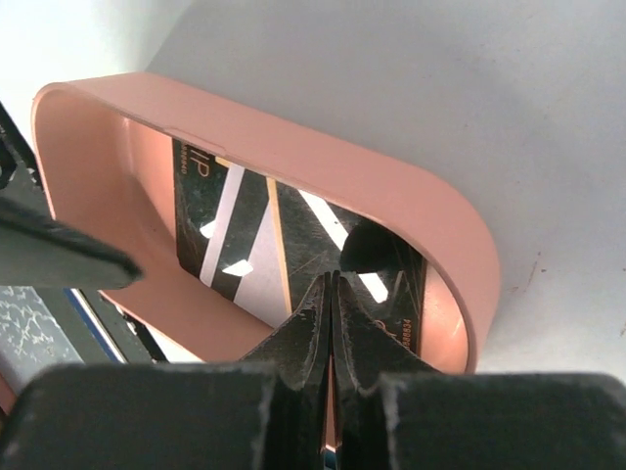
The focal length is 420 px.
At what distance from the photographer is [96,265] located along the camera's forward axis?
11.7 cm

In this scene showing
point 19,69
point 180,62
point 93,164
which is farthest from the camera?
point 19,69

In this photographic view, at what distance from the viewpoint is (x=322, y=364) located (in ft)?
0.249

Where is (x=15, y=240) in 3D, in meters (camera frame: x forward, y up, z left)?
(0.109, -0.001, 0.075)

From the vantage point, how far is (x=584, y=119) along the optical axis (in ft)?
0.343

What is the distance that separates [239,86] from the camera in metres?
0.163

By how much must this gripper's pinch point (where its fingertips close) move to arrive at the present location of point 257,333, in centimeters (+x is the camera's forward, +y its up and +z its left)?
(4.2, -2.7, 3.1)

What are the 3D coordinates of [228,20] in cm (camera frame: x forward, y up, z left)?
(15.3, 7.7, 3.0)

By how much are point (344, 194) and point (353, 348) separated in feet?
0.136

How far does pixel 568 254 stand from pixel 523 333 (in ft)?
0.111

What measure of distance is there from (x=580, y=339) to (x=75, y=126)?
0.678 feet

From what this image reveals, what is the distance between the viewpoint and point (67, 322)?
36.7cm

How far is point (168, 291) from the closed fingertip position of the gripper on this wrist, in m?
0.093

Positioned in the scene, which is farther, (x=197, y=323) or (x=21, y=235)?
(x=197, y=323)

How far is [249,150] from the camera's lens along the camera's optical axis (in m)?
0.126

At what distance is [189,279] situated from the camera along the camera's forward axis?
0.210 meters

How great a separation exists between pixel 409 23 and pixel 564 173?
2.39 inches

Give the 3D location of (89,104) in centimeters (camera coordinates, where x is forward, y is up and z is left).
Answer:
(18.0, 5.5, 9.3)

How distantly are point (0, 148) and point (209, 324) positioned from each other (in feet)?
0.702

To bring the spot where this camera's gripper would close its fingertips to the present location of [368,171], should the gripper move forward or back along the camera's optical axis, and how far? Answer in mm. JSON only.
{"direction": "back", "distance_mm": 25}

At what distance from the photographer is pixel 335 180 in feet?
0.376

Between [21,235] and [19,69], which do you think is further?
[19,69]

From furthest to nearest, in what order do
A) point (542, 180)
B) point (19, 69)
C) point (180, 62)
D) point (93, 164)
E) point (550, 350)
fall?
point (19, 69)
point (93, 164)
point (180, 62)
point (550, 350)
point (542, 180)

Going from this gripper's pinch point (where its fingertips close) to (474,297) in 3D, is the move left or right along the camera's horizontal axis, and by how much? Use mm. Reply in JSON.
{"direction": "right", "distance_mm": 34}

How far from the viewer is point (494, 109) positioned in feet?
0.379

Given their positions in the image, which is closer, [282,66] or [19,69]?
[282,66]
